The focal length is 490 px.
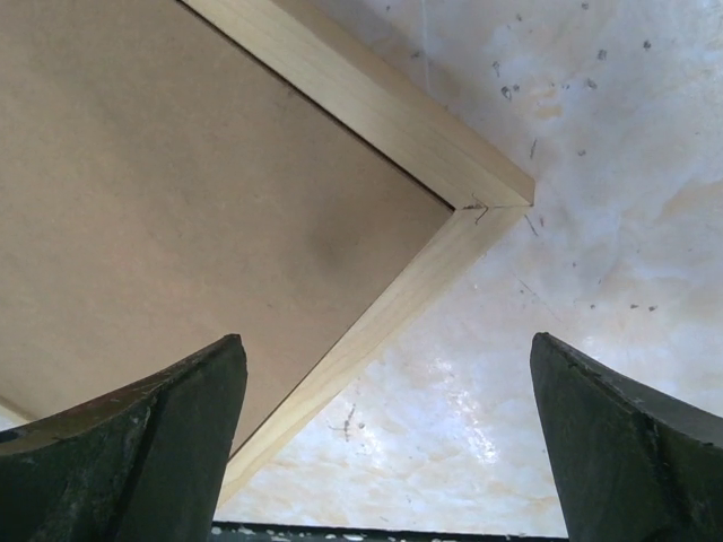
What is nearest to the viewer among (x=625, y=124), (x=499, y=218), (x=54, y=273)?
(x=625, y=124)

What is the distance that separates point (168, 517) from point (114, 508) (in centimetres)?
2.1

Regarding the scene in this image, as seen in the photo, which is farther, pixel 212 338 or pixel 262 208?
pixel 212 338

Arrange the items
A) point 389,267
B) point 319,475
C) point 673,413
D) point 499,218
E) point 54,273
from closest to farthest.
1. point 673,413
2. point 499,218
3. point 389,267
4. point 54,273
5. point 319,475

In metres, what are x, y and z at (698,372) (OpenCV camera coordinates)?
(0.117, 0.035, 0.158)

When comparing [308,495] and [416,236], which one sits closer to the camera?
[416,236]

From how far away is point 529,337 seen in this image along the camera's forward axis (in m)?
0.175

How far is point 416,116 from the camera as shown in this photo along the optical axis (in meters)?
0.137

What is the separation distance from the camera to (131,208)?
0.197 m

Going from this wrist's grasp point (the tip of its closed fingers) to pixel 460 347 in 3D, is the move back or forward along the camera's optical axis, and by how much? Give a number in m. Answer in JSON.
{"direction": "forward", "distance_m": 0.041}

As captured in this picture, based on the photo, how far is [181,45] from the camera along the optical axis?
147 mm

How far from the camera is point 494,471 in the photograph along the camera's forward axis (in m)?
0.226

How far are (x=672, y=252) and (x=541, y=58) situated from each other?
0.070 metres

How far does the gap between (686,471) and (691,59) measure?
9.8cm

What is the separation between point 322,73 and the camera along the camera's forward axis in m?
0.137

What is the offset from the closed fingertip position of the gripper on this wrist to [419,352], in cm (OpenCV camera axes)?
(1.6, 1.2, 4.9)

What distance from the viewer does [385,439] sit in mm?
240

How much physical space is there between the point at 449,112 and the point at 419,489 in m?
0.199

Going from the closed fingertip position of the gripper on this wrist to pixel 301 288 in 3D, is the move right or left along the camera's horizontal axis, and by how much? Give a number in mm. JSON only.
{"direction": "left", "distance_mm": 31}

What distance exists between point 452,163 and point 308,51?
5.0 cm

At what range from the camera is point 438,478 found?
24.4 cm

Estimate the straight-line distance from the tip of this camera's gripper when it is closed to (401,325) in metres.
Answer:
0.040

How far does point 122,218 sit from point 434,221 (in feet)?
0.417

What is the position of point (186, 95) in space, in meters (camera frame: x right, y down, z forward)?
(-0.054, -0.055, 0.156)

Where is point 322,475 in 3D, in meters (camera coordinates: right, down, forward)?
(-0.022, 0.117, 0.280)

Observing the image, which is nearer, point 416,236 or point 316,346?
point 416,236

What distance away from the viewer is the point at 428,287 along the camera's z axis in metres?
0.173
